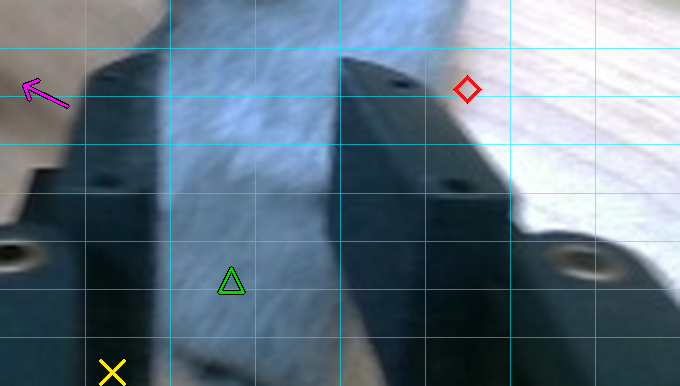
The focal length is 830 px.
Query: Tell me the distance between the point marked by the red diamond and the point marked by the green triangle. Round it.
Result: 7 centimeters
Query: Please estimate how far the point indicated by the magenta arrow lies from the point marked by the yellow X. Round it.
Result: 10 centimeters
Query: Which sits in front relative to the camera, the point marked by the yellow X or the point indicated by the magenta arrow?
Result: The point marked by the yellow X
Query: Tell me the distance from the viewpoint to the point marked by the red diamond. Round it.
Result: 15 centimeters
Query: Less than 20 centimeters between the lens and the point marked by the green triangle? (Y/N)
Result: Y
